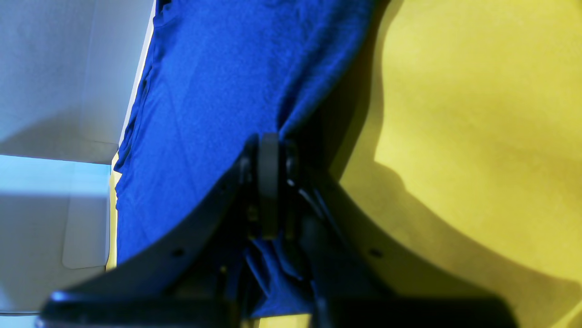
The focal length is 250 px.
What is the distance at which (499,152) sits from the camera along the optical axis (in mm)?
86

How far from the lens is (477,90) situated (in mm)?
92

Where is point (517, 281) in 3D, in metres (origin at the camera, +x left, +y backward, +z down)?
(-0.073, -0.080, 0.038)

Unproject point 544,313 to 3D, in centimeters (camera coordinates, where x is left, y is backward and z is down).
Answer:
(-7.8, -7.4, 4.5)

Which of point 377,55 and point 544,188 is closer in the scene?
point 544,188

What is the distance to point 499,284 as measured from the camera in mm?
83

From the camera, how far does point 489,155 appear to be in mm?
88

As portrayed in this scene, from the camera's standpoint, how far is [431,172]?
0.101m

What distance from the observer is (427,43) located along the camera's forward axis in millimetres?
106

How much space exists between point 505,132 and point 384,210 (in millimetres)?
53

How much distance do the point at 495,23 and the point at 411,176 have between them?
6.3 cm

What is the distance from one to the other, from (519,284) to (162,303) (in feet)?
0.340

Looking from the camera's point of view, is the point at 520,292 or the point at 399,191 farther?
the point at 399,191

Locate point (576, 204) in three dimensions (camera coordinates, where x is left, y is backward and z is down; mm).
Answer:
(-84, -71, 12)

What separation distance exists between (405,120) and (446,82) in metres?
0.021

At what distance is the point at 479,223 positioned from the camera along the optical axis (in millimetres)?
88

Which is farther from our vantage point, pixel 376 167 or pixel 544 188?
pixel 376 167

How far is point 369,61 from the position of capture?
0.383 ft

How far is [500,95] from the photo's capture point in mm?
87

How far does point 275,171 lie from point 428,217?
0.064m
